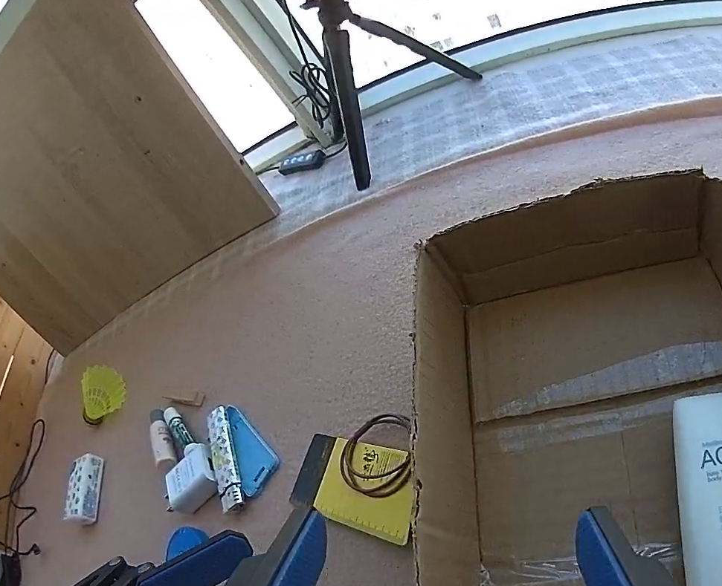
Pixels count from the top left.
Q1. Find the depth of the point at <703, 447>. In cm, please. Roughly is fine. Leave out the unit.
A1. 14

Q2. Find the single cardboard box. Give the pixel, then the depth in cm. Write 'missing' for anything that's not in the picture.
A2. <439, 443>, 19 centimetres

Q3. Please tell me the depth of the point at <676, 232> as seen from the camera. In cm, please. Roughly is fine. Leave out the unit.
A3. 21

